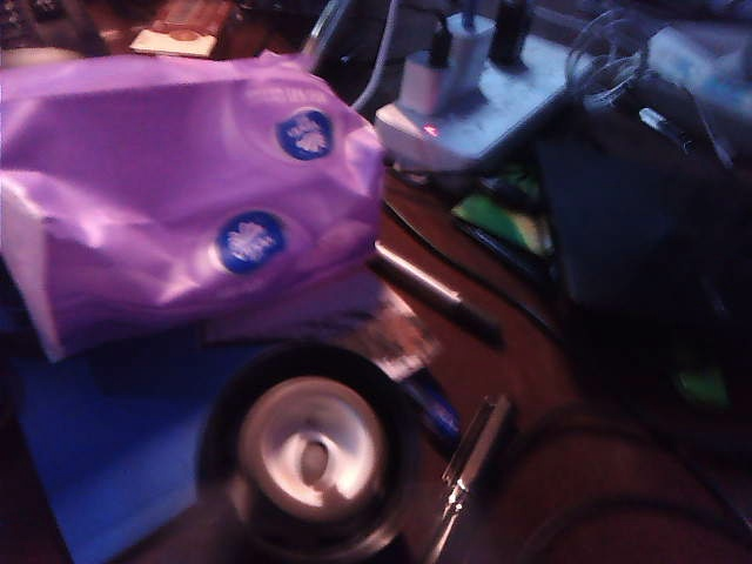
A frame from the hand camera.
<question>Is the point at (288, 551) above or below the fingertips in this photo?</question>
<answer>below</answer>
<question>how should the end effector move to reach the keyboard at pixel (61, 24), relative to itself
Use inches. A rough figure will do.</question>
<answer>left: 8 inches / up: 2 inches / forward: 12 inches</answer>
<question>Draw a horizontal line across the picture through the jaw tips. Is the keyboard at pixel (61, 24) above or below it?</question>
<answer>above</answer>
